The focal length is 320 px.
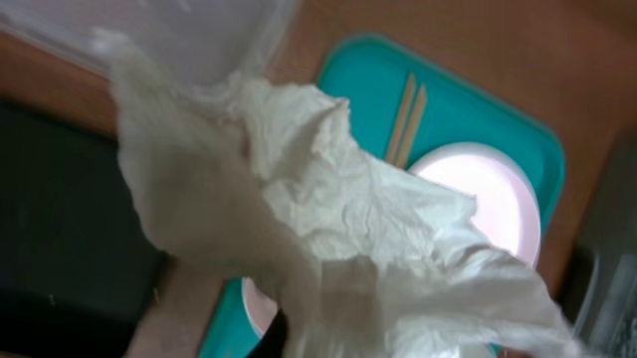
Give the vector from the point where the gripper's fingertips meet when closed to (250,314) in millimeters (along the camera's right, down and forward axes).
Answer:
(-63, 90, 200)

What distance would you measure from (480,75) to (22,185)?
0.463m

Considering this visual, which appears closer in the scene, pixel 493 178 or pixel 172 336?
pixel 172 336

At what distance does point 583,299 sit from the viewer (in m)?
0.355

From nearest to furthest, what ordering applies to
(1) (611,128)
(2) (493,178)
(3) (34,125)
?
(3) (34,125), (2) (493,178), (1) (611,128)

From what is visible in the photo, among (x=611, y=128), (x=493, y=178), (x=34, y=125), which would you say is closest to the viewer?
(x=34, y=125)

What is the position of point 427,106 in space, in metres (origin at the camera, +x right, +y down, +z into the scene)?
(0.116, -0.079, 0.347)

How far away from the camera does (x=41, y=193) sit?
281 mm

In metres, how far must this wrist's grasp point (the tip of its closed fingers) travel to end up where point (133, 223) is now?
0.263

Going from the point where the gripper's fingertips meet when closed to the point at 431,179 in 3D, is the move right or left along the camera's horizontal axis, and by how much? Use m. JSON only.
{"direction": "right", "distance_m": 0.120}

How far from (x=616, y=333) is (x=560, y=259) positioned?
0.292ft

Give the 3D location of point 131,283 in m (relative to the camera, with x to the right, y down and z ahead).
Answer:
(-0.174, 0.096, 0.297)

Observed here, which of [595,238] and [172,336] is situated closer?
[172,336]

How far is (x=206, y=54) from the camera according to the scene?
0.970 feet

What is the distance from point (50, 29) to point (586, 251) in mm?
593

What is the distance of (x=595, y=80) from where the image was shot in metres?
0.391

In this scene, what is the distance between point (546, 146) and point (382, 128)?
20.2cm

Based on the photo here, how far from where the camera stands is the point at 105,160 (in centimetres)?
29.0

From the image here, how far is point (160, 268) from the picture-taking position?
30.2cm

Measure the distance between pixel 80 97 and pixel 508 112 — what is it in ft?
1.430

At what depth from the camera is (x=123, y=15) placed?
28.8cm

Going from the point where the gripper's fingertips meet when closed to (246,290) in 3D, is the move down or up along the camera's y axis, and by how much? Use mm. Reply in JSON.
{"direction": "down", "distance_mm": 69}

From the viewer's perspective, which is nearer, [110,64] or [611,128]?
[110,64]

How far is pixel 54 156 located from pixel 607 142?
0.604 m

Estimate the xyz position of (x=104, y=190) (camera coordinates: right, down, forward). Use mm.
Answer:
(-195, 9, 290)

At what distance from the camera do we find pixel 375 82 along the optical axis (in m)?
0.335

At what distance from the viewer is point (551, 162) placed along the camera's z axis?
37.1cm
